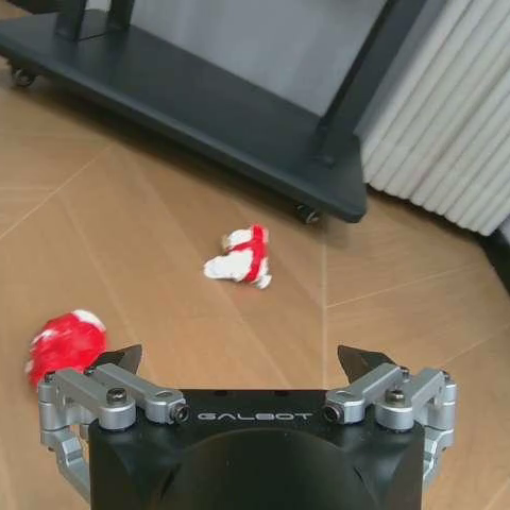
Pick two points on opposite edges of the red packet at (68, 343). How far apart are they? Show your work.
True size ≈ 6.8 cm
Opposite edges: (29, 357), (105, 332)
Apparent size = √((105 - 29)² + (357 - 332)²) = 80 px
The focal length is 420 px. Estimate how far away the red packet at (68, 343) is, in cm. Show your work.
Distance = focal length · true size / apparent size = 420 · 6.8 / 80 = 35.7 cm
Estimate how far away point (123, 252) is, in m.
0.528
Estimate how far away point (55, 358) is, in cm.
35.1
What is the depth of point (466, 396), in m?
0.571
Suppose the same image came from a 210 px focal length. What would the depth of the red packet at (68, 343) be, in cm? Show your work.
Distance = focal length · true size / apparent size = 210 · 6.8 / 80 = 17.9 cm
